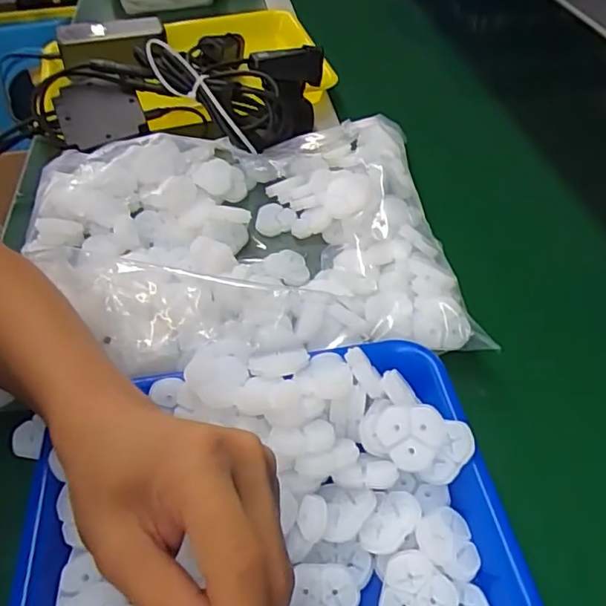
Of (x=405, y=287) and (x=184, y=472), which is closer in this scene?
(x=184, y=472)

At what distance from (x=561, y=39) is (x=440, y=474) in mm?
902

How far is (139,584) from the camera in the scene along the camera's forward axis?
19.3cm

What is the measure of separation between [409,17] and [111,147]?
0.872 meters

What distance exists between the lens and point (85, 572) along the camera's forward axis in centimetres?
28.9

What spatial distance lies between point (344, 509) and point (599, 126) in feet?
4.082

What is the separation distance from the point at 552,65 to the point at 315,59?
2.076 ft

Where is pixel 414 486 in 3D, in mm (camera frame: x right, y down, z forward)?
(63, 104, 318)

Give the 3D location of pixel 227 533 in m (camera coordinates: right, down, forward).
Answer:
(-0.024, 0.072, 0.176)

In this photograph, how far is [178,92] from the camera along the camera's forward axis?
0.547 metres

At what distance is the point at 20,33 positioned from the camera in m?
1.490

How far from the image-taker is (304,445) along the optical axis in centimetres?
30.7

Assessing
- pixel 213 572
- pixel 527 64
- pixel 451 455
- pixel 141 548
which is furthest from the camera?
pixel 527 64

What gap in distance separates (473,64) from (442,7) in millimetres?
130

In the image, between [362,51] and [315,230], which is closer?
[315,230]

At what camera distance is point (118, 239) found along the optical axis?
478 mm

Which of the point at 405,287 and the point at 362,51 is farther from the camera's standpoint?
the point at 362,51

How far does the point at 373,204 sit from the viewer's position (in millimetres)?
456

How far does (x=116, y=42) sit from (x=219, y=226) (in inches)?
14.21

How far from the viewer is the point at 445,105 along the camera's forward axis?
1186 millimetres

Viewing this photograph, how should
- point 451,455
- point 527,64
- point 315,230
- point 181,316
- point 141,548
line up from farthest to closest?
point 527,64
point 315,230
point 181,316
point 451,455
point 141,548

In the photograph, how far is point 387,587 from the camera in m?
0.280

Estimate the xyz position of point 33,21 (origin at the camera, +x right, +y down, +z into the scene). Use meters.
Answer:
(-0.721, -0.753, 1.505)
